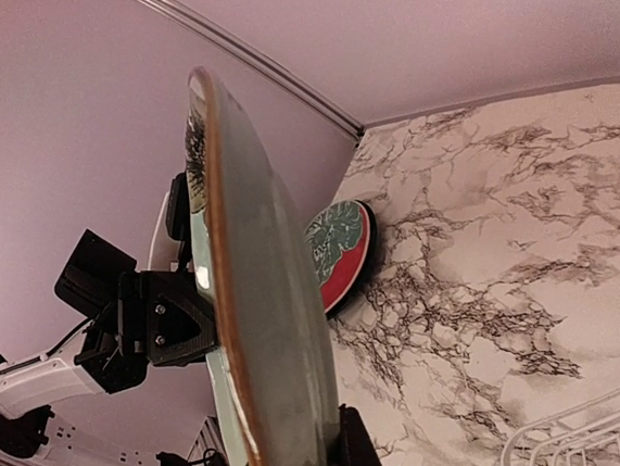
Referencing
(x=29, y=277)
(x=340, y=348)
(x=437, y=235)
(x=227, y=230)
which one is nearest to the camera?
(x=227, y=230)

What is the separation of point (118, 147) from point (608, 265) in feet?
2.44

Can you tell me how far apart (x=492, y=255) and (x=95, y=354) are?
0.43 metres

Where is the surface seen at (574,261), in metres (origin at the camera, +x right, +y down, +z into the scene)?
(0.249, 0.025, 0.290)

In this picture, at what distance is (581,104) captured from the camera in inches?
13.47

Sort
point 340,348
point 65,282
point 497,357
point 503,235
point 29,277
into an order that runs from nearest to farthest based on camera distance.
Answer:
point 65,282, point 497,357, point 503,235, point 340,348, point 29,277

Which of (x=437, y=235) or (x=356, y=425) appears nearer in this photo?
(x=356, y=425)

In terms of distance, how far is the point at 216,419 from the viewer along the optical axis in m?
0.72

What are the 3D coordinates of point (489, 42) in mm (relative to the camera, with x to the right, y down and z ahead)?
(233, -245, 405)

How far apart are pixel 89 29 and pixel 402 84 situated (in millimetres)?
602

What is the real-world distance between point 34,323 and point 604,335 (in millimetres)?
841

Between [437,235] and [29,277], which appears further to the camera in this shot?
[29,277]

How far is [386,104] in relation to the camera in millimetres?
691

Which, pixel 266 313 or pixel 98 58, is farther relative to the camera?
pixel 98 58

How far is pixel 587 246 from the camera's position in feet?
0.93

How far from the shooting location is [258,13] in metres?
0.57

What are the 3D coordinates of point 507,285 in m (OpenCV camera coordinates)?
(0.202, 0.052, 0.345)

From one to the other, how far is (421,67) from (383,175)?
0.639 feet

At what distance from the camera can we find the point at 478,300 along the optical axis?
36.8cm

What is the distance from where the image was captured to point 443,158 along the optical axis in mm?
520

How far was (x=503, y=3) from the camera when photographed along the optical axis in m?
0.33

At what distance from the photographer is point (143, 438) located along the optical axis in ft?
2.22

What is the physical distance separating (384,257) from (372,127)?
1.118ft
